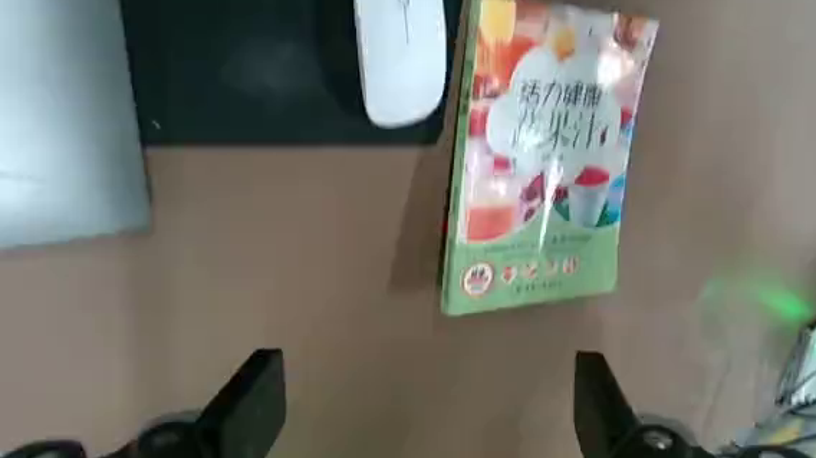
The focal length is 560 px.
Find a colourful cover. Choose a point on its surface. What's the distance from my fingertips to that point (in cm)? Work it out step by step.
Where the fingertips would meet: at (432, 363), depth: about 15.6 cm
Colourful cover: at (553, 73), depth: about 42.8 cm
Forward = object depth - fingertip depth = 42.8 - 15.6 = 27.2 cm
Right of the fingertips: about 7.9 cm
Down from the fingertips: about -13.5 cm
Total distance = sqrt(forward^2 + right^2 + down^2) = sqrt(27.2^2 + 7.9^2 + (-13.5)^2) = 31.4 cm
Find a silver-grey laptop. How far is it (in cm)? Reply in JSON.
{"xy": [72, 161], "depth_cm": 28.6}
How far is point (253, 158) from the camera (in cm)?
34.4
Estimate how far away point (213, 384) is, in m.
0.384
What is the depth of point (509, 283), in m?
0.456
